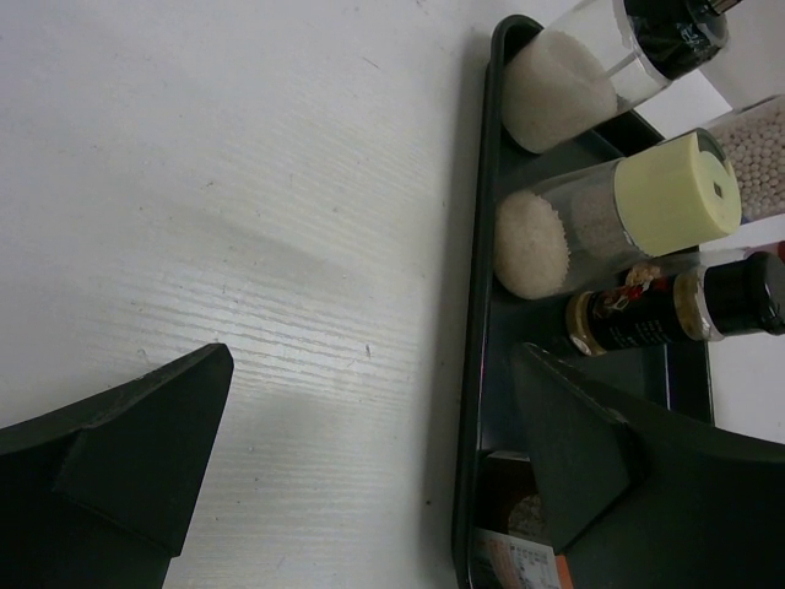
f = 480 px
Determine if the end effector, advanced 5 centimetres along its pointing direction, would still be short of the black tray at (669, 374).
Yes
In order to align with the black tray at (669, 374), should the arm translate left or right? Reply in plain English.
To bring the tool in line with the black tray at (669, 374), nudge it right.
